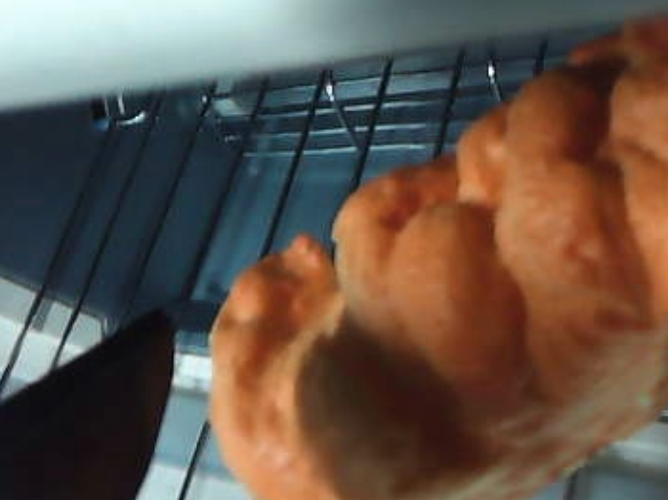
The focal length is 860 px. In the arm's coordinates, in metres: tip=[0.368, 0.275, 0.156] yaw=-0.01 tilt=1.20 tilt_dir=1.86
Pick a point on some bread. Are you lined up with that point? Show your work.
Bread: pixel (525, 285)
Spot straight below the gripper: (432, 335)
Gap right in the image ≈ 0.014 m
Gap up in the image ≈ 0.005 m
Image right, in the arm's axes = (cos(yaw), sin(yaw)) = (cos(-0.01), sin(-0.01)) = (1.000, -0.010)
Image up, in the arm's axes = (-sin(yaw), cos(yaw)) = (0.010, 1.000)
Move = gap right × image right + gap up × image up = 0.014 × (1.000, -0.010) + 0.005 × (0.010, 1.000) = (0.014, 0.005) m
New position = tip + move = (0.368, 0.275) + (0.014, 0.005) = (0.382, 0.280) m
Length of the move = √(0.014² + 0.005²) = 0.015 m
Lined up (within 0.02 m)? 0.015 < 0.02, so yes
